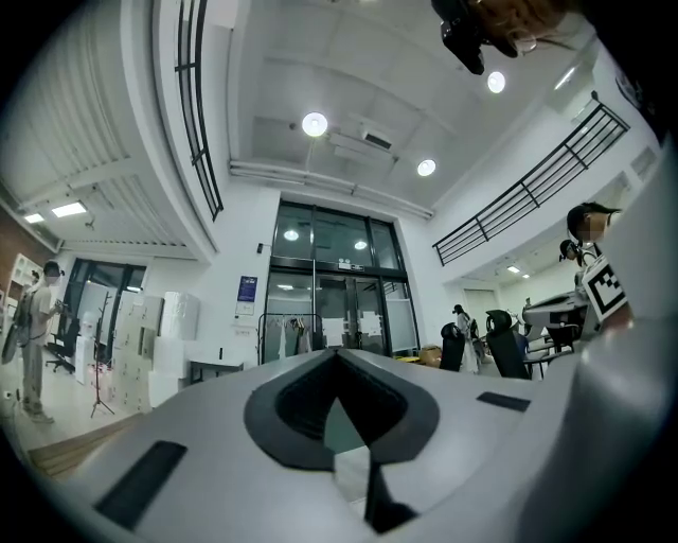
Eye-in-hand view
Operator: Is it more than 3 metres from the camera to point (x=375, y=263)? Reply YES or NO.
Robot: YES
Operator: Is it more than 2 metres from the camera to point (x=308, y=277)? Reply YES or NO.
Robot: YES
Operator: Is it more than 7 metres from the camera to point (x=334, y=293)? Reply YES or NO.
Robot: NO
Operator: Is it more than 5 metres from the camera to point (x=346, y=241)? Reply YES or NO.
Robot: NO
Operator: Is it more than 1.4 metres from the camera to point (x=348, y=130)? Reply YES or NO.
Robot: YES
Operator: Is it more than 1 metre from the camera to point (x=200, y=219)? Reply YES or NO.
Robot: YES
